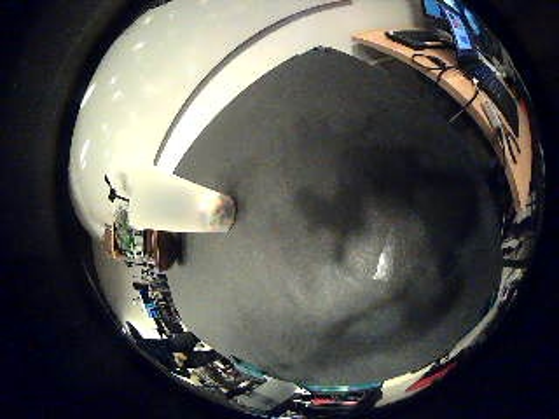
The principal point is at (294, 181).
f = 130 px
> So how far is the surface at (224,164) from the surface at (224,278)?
The 3D distance between the surface at (224,164) and the surface at (224,278) comes to 256 mm.
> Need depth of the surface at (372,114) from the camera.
The photo places the surface at (372,114) at a depth of 177 mm.
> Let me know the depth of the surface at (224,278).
In camera coordinates, the surface at (224,278) has a depth of 192 mm.
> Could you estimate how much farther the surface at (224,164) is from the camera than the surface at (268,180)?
Compared with the surface at (268,180), the surface at (224,164) is farther from the lens by 85 mm.
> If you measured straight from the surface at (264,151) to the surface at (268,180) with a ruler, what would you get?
The segment joining the surface at (264,151) and the surface at (268,180) has a length of 64 mm.
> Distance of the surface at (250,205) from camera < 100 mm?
No
